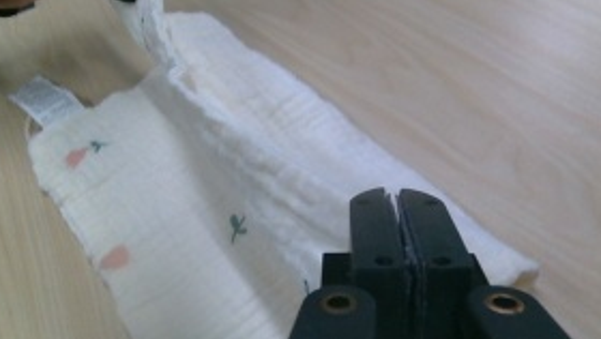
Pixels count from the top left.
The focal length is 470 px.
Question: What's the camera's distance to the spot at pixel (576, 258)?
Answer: About 17.1 cm.

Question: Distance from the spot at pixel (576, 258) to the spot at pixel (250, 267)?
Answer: About 13.7 cm.

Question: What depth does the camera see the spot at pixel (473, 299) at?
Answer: About 6.7 cm.

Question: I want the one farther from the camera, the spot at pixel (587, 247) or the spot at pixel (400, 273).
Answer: The spot at pixel (587, 247).

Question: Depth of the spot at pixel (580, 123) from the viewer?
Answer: About 21.6 cm.

